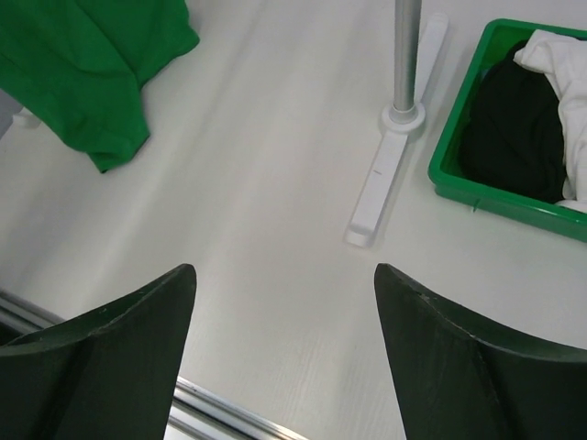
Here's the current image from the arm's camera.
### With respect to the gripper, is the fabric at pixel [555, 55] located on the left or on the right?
Right.

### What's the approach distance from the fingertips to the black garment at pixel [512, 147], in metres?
About 0.210 m.

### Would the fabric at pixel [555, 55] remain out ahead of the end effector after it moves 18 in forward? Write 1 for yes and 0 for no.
0

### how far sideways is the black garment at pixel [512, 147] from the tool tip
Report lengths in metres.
Right 0.226 m.

